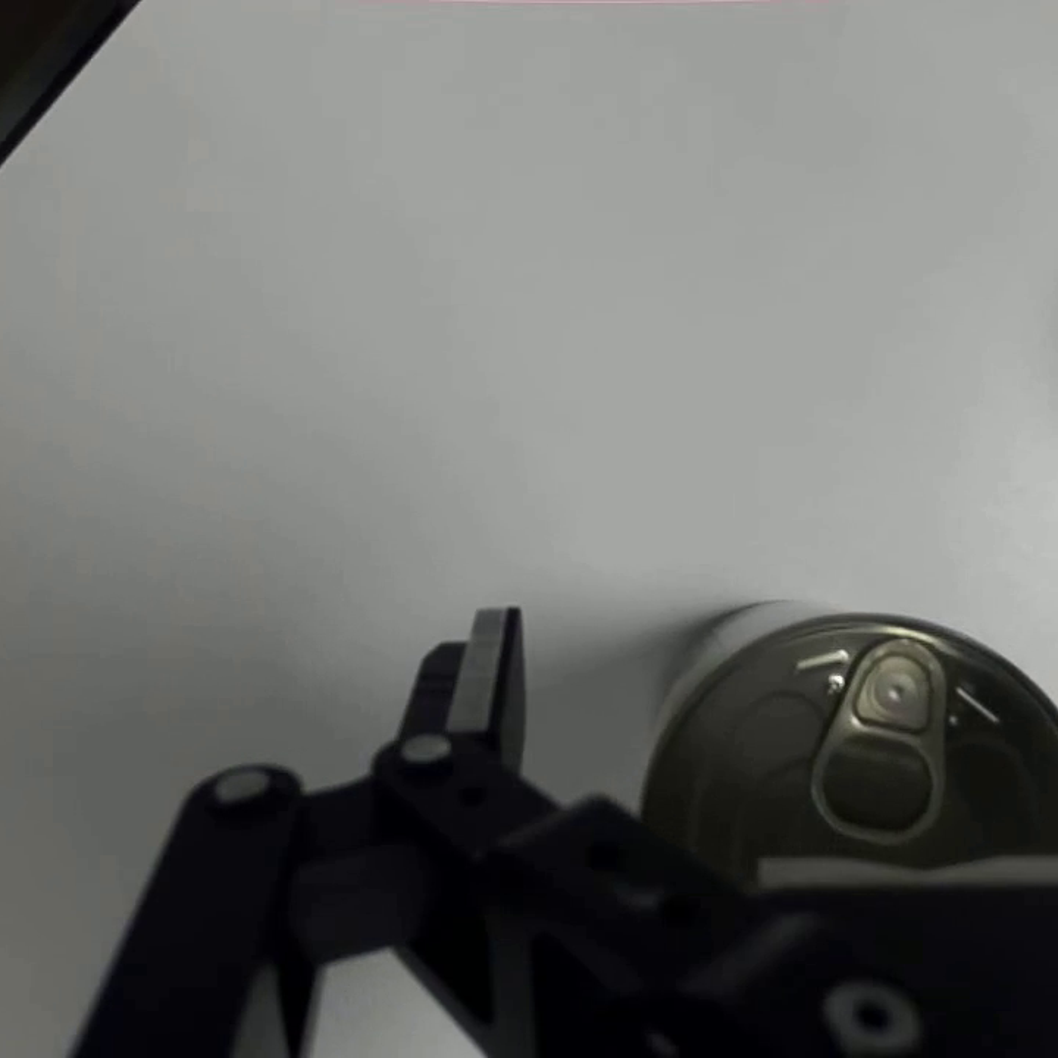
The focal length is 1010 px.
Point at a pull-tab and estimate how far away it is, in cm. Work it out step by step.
Location: (882, 747)
Opposite edges: (873, 841), (884, 642)
Size in the image = sqrt((884 - 873)**2 + (841 - 642)**2) = 199 px
Actual size ~ 3.2 cm
Depth = focal length * actual size / size in the image = 1010 * 3.2 / 199 = 16.2 cm
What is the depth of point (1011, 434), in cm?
26.7
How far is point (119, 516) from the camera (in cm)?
28.4
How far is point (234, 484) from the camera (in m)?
0.282
